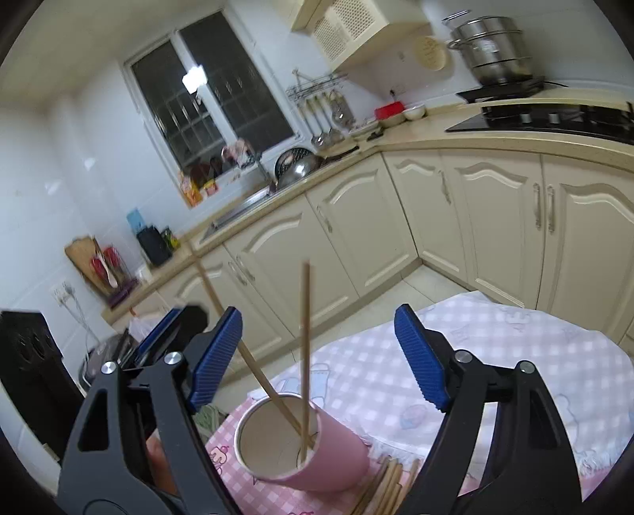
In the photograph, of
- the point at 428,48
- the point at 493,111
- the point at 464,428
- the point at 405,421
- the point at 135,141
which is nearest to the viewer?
the point at 464,428

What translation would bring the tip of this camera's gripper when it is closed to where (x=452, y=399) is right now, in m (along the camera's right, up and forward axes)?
(0.039, -0.010, -0.075)

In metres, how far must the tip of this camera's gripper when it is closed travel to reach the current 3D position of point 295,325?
1.198

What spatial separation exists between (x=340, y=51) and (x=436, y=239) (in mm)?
1250

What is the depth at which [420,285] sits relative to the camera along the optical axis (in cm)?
128.4

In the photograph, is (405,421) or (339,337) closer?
(405,421)

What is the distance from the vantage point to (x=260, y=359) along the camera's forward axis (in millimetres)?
1253

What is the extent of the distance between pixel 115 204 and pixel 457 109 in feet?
7.102

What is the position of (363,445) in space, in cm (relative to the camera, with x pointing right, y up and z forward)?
(4.2, -19.4, 17.2)

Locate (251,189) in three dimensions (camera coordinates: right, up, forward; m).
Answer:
(-0.446, 0.358, 1.530)

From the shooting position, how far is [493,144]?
50.6 centimetres

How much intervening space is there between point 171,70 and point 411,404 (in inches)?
80.40

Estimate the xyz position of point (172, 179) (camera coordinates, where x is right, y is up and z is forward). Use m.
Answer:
(-0.953, 0.419, 1.351)

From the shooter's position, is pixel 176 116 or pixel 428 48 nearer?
pixel 428 48

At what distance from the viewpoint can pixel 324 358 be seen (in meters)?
0.318

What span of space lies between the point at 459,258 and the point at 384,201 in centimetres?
46.9

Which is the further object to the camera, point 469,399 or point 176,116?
point 176,116

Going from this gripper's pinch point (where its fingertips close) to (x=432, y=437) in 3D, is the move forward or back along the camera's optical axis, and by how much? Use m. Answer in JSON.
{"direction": "forward", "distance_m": 0.029}

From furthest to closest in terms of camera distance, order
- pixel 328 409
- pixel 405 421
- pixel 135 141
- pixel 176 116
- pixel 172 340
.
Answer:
pixel 176 116
pixel 135 141
pixel 328 409
pixel 405 421
pixel 172 340

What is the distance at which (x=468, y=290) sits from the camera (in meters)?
1.058

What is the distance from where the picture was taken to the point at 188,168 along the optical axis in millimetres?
1430

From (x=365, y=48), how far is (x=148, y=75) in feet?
4.917

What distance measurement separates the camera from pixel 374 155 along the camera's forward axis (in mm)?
1100

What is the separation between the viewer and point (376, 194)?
1.165 metres

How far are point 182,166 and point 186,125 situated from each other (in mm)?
289

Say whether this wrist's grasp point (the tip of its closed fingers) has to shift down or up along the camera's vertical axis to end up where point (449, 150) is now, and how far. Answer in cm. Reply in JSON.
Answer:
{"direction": "up", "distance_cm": 35.2}
